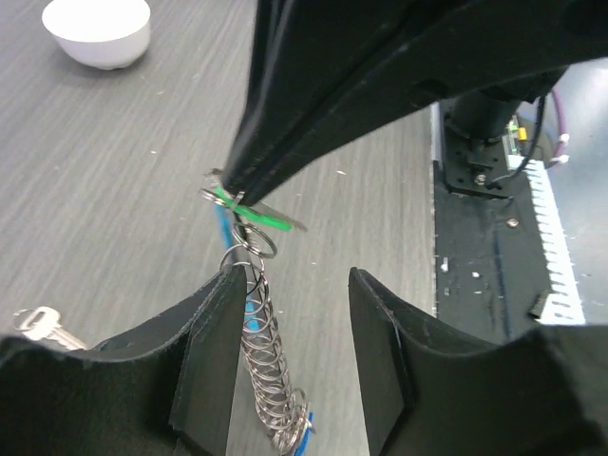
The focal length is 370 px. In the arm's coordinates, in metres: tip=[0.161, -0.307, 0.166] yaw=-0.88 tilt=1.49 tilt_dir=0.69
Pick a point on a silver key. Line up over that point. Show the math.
Silver key: pixel (41, 325)
Where the gripper would land: (296, 275)
Offset right in the image ≈ -0.186 m
Offset up in the image ≈ 0.031 m, after correcting for the viewing angle (in raw pixels, the point is below the landing spot)
Image right, in the arm's axes = (cos(yaw), sin(yaw)) = (cos(-0.88), sin(-0.88)) = (0.637, -0.771)
Image up, in the arm's axes = (-sin(yaw), cos(yaw)) = (0.771, 0.637)
Move = offset right * image right + offset up * image up = -0.186 * (0.637, -0.771) + 0.031 * (0.771, 0.637) = (-0.095, 0.163) m
Goal = tip + move = (0.161, -0.307) + (-0.095, 0.163) = (0.066, -0.144) m
Distance to move = sqrt((-0.095)^2 + 0.163^2) = 0.189 m
Lined up before the move (within 0.02 m)? 0.189 >= 0.02, so no
